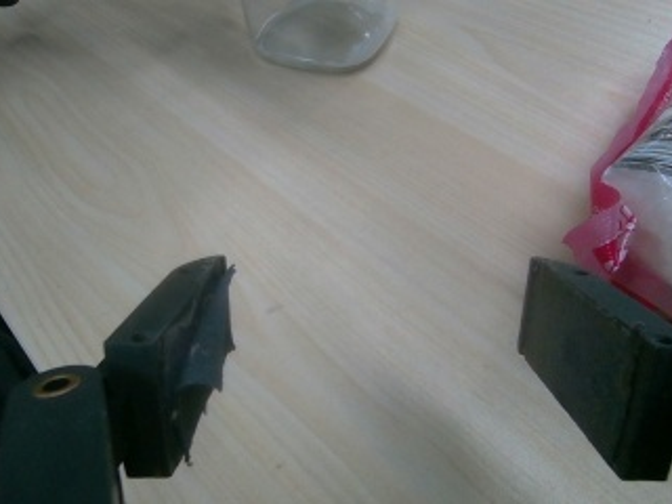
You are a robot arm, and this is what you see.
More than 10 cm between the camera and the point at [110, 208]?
Yes

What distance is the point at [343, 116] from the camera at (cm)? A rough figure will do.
Approx. 22 cm

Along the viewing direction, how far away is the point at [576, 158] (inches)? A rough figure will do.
Approx. 8 in

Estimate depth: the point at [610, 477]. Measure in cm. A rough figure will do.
Approx. 13 cm

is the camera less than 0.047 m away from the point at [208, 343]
No

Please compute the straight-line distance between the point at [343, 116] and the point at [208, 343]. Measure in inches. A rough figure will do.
Approx. 6 in

